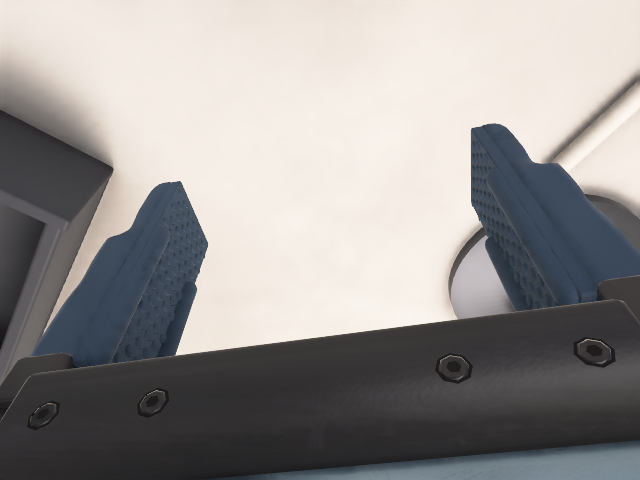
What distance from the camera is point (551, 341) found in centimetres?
6.0

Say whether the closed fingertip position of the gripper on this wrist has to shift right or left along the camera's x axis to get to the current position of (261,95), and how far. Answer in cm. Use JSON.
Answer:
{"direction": "left", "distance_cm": 3.2}

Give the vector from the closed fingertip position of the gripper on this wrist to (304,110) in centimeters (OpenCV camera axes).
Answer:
(-1.1, -5.0, 7.6)

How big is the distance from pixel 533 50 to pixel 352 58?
0.085m

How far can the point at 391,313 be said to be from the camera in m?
0.315

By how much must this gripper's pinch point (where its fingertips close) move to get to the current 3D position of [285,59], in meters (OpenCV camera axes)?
(-0.019, -0.070, 0.061)

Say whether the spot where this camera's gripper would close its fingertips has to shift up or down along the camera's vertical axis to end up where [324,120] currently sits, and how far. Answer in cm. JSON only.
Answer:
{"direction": "up", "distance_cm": 4.5}

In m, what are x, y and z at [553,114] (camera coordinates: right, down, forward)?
(0.119, -0.064, 0.228)

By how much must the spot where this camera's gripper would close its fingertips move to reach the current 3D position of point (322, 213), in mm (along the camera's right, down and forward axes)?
(-1, 1, 113)

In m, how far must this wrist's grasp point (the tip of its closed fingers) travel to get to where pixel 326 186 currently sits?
0.103

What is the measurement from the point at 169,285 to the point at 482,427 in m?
0.101

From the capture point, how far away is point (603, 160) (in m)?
0.243

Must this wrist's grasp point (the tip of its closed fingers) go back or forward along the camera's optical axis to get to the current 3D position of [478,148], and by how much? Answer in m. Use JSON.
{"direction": "back", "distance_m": 0.021}

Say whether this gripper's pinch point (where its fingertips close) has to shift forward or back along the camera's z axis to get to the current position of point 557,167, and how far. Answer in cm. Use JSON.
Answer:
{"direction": "back", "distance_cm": 4.2}

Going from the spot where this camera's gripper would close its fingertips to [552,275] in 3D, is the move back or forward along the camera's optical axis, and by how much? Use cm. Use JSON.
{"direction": "back", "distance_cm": 6.8}

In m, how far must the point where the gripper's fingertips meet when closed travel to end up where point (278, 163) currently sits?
0.101

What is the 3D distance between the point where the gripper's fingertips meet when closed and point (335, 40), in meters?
0.095

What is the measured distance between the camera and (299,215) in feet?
0.875

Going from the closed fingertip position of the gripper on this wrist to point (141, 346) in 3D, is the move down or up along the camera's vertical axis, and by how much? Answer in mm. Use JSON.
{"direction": "down", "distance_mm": 43}

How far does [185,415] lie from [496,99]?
0.216 metres
